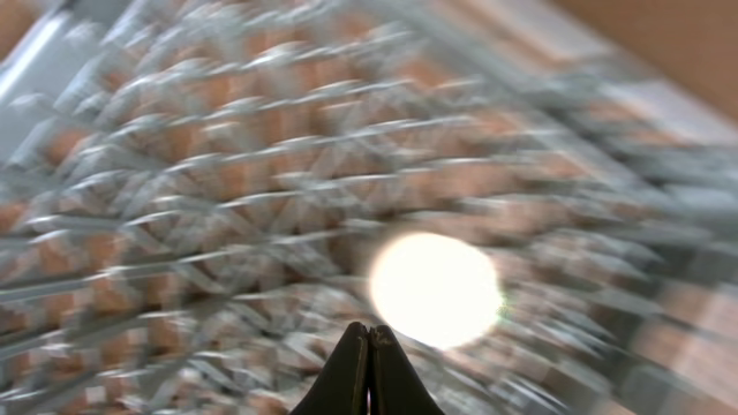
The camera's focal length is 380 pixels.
Work out how far the spot at pixel (249,27) is from the camera's viewpoint. (Unit: cm) Round it. Tell me briefly. Answer: Somewhere near 30 centimetres.
What's the depth of the spot at pixel (355,224) in this frame? (Unit: cm) Round it. Answer in a sentence. Answer: It's about 29 centimetres away.
i need the depth for the spot at pixel (168,32)
(Unit: cm) Round it. Answer in a sentence. Answer: Its depth is about 29 centimetres.
How far does the spot at pixel (496,229) lie from the point of view of this shot? (Unit: cm) Round it. Answer in a sentence. Answer: It's about 30 centimetres away.
What distance is the spot at pixel (675,337) from the camera at? (Unit: cm) Round it. Answer in a sentence. Answer: I'd say 25 centimetres.
How far is the spot at pixel (276,61) to the spot at pixel (249,27)? (Unit: cm) Round it. Tell me briefly. Answer: About 3 centimetres apart.
